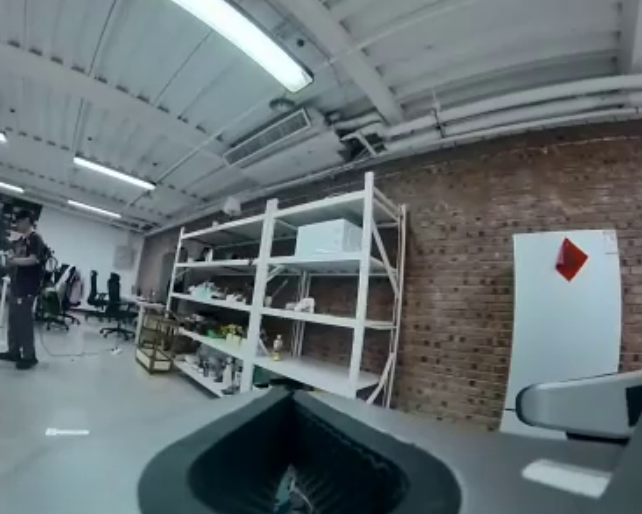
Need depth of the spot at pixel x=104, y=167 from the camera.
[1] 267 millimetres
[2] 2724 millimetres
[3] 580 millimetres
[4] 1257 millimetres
2
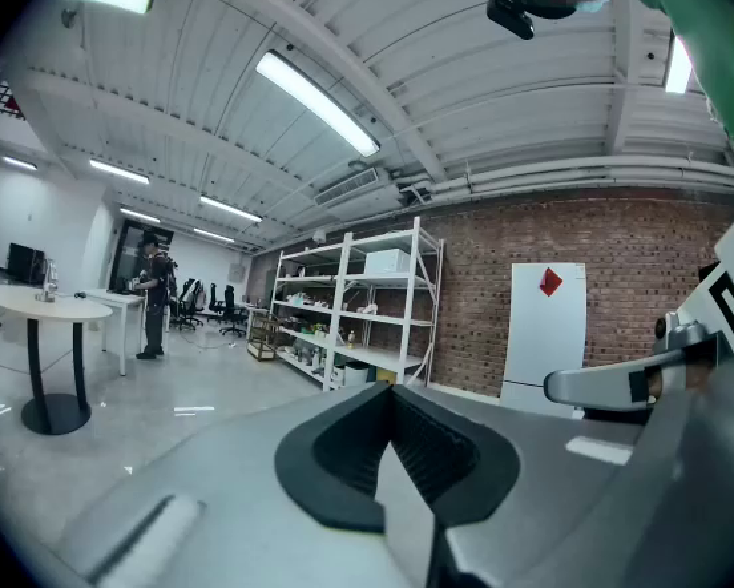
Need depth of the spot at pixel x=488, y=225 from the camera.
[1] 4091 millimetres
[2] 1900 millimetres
2
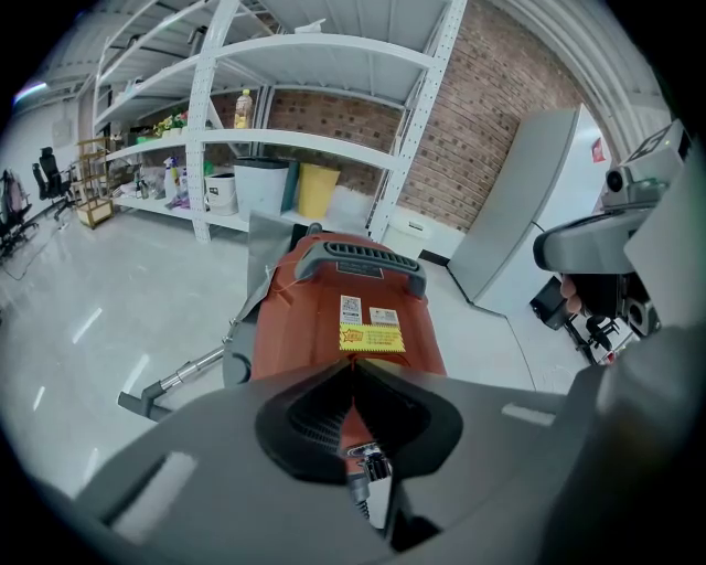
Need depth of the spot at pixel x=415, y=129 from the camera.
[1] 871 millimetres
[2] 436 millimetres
2
